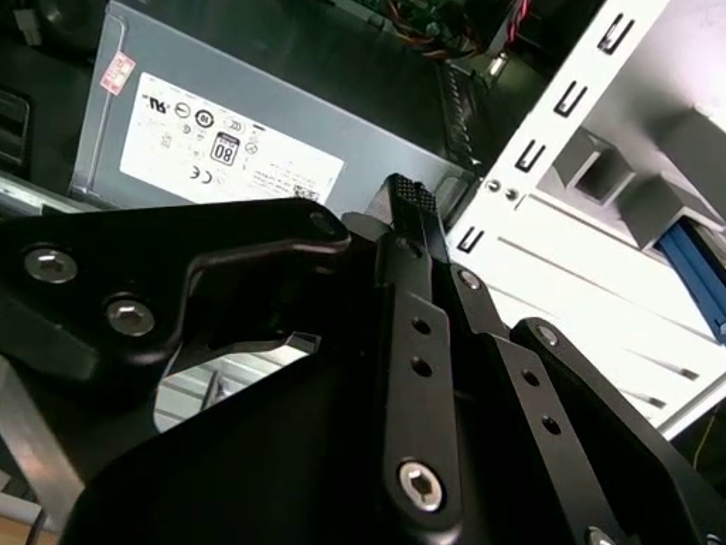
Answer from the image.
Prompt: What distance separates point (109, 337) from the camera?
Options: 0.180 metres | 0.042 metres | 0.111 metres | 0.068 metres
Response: 0.068 metres

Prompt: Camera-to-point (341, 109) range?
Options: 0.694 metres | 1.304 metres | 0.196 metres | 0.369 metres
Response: 0.196 metres

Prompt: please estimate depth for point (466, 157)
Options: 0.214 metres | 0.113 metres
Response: 0.214 metres

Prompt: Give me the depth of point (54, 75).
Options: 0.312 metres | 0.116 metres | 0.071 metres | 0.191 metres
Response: 0.312 metres

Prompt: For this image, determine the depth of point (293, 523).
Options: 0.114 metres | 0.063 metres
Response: 0.063 metres

